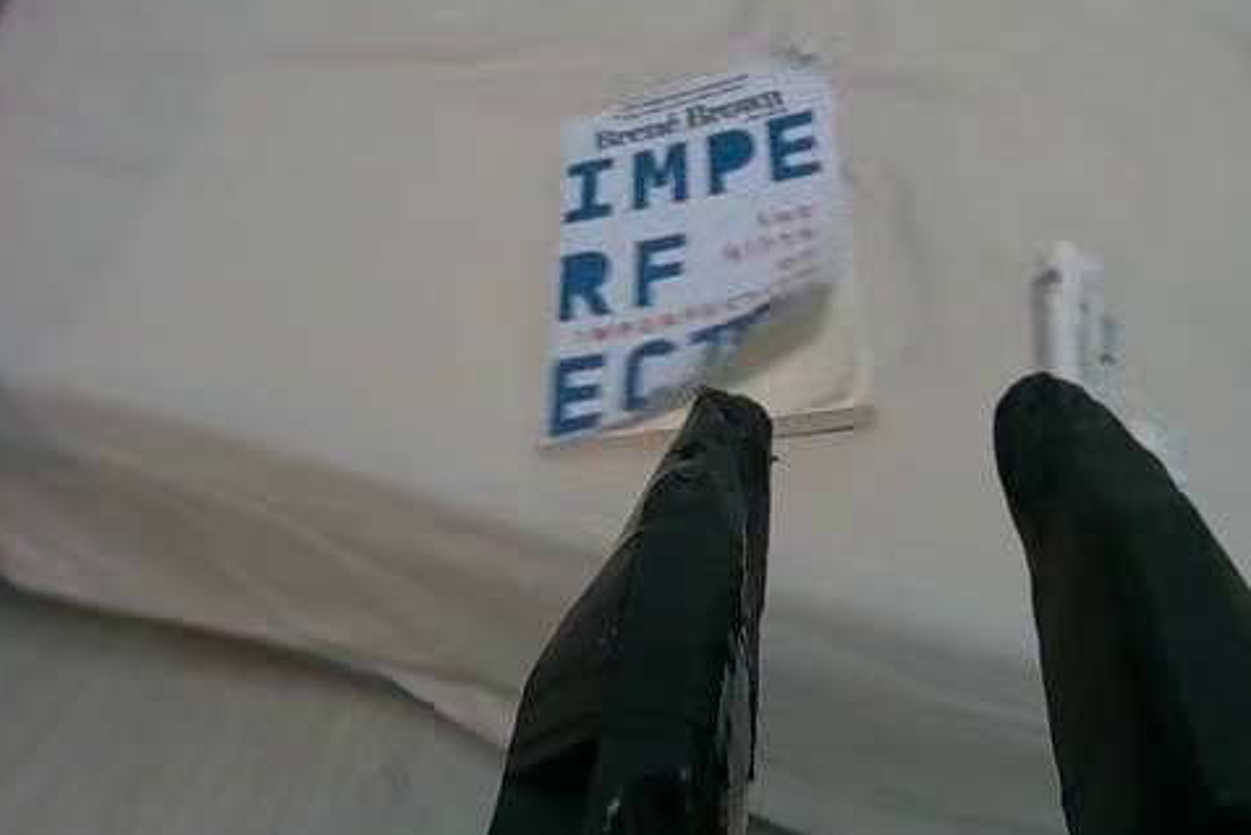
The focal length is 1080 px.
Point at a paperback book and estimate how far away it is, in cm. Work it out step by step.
Position in the image: (694, 257)
Edges: (557, 255), (850, 245)
Size in the image = √((850 − 557)² + (255 − 245)²) = 293 px
True size ≈ 14.1 cm
Depth = focal length × true size / size in the image = 1080 × 14.1 / 293 = 52.0 cm
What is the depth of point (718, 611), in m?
0.071
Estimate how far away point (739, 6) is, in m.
0.626
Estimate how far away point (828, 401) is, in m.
0.447
